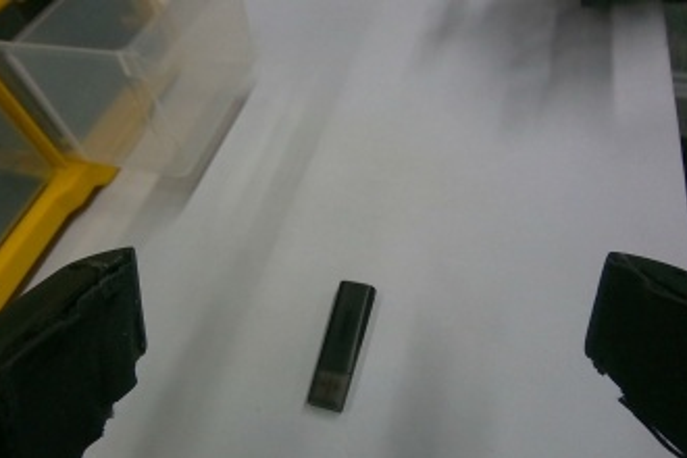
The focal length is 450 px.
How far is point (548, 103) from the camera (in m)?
0.288
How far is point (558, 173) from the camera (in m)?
0.257
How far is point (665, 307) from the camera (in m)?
0.071
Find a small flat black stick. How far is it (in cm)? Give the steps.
Pixel: (340, 344)
Endpoints: (323, 409), (359, 283)
Size in pixels = √((359 - 323)² + (409 - 283)²) = 131 px
Physical size ≈ 6.2 cm
Depth = focal length · physical size / size in pixels = 450 · 6.2 / 131 = 21.3 cm
